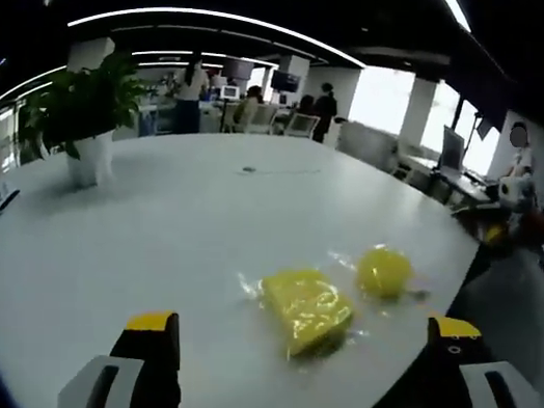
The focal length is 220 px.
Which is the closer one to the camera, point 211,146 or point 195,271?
point 195,271

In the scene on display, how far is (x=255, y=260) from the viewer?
31.2 cm

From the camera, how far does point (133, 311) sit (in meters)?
0.19

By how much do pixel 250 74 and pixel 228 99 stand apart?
0.54 m

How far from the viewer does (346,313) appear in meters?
0.20

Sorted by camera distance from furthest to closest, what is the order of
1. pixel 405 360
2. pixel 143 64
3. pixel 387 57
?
pixel 143 64, pixel 387 57, pixel 405 360

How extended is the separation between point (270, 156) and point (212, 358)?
0.73 metres

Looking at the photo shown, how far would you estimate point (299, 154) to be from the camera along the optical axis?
92.2 centimetres

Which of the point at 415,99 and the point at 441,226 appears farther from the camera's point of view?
the point at 415,99

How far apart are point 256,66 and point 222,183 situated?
662.3 cm

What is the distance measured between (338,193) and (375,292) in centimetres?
37.2

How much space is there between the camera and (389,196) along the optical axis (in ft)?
2.15

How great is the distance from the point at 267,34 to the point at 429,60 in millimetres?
3552

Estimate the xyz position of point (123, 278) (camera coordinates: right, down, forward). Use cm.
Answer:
(-20.1, 9.3, 22.9)

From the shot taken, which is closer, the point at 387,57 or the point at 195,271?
the point at 195,271

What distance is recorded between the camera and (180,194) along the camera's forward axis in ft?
1.47

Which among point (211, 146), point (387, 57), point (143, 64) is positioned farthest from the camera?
point (143, 64)

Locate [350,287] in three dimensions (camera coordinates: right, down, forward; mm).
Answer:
(109, 119, 282)

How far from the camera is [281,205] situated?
1.562 ft

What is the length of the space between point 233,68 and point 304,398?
11.544ft

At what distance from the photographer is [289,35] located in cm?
401.9

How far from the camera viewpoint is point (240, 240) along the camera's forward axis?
348 millimetres

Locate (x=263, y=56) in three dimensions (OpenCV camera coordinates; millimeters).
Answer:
(-442, -4529, 5660)
